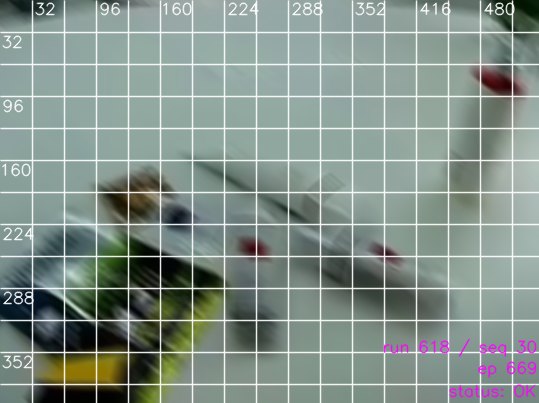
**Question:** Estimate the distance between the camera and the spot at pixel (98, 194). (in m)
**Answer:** approximately 0.36 meters

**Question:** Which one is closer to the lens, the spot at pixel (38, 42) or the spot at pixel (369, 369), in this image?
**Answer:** the spot at pixel (369, 369)

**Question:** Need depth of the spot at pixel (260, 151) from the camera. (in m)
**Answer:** approximately 0.43 meters

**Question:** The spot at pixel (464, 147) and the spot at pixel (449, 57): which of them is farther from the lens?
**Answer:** the spot at pixel (449, 57)

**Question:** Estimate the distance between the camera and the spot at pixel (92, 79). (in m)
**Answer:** approximately 0.56 meters

